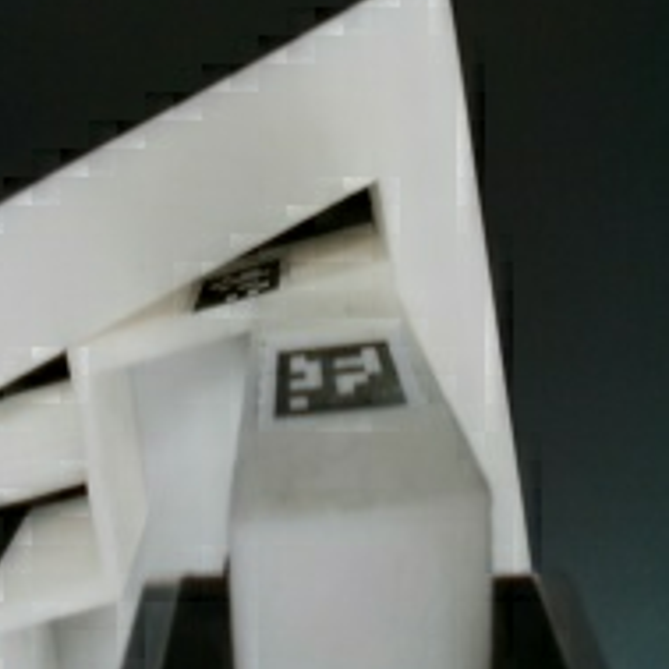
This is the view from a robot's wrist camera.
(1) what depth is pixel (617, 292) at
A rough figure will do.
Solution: About 16 cm.
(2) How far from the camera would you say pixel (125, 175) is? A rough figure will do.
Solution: About 12 cm.
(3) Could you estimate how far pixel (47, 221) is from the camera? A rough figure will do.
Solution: About 12 cm.
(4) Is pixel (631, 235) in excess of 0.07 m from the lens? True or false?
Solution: True.
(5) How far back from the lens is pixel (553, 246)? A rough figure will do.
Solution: About 15 cm.
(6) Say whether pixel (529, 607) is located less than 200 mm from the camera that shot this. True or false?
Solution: True.
